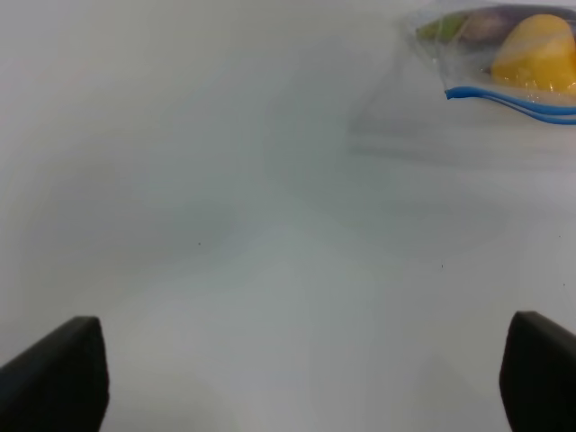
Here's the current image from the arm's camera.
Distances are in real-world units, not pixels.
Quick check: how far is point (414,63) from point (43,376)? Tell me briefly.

Around 542 mm, point to point.

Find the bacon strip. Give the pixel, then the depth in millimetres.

I can't spot any bacon strip.

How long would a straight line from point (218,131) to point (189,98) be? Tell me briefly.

They're about 51 mm apart.

